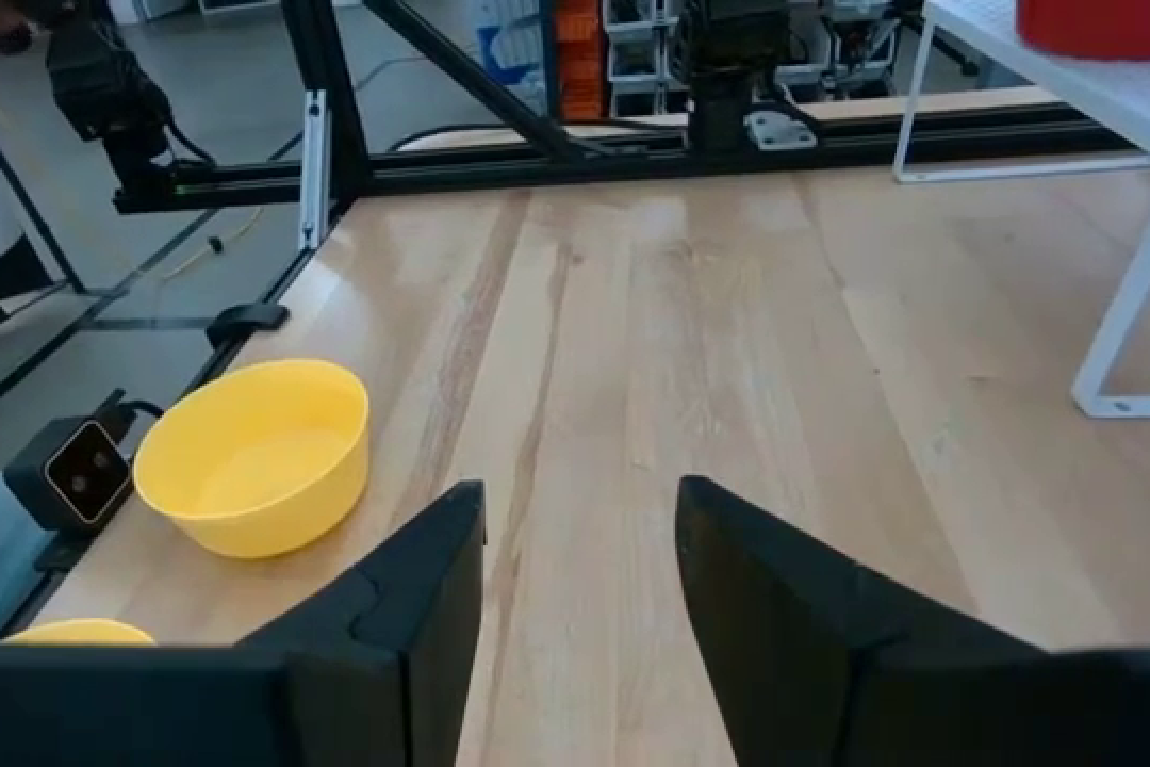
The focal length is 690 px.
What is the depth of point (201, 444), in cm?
37.9
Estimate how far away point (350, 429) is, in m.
0.376
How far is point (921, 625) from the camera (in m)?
0.061
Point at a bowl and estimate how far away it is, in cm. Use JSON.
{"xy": [252, 459], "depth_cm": 39.5}
